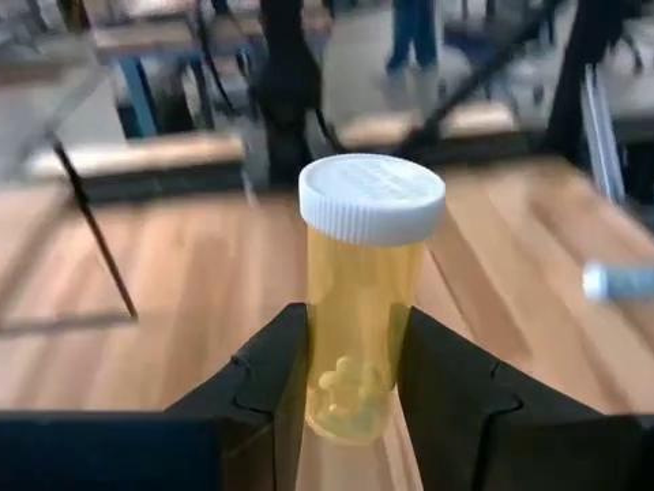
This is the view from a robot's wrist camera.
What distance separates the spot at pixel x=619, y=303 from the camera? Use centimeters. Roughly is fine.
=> Around 39 cm
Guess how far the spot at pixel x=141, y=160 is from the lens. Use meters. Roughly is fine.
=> Around 0.64 m
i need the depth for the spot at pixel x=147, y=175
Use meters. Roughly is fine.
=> Around 0.60 m
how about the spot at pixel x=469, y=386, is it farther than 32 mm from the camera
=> Yep
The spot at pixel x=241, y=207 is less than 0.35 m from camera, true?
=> Nope
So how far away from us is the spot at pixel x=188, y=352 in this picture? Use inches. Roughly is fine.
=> Around 15 in
